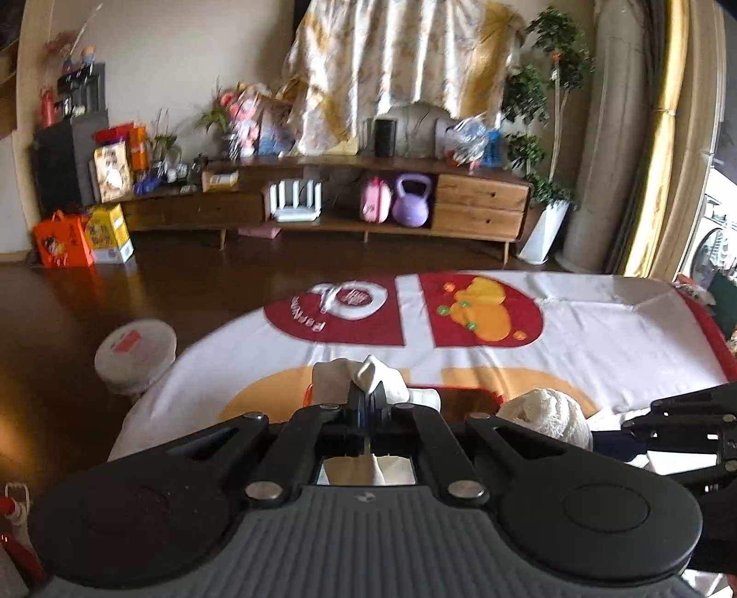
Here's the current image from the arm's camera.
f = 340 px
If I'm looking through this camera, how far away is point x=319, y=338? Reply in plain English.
Somewhere near 0.46 m.
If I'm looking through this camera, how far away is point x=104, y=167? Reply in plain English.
Somewhere near 1.42 m.
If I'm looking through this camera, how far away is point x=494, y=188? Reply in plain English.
Somewhere near 1.58 m.
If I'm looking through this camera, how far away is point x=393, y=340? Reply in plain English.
Somewhere near 0.47 m.
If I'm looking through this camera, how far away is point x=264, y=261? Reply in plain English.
Somewhere near 1.67 m.
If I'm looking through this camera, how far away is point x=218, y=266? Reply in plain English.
Somewhere near 1.62 m.
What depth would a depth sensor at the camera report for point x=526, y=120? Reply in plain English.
1.54 m, roughly.
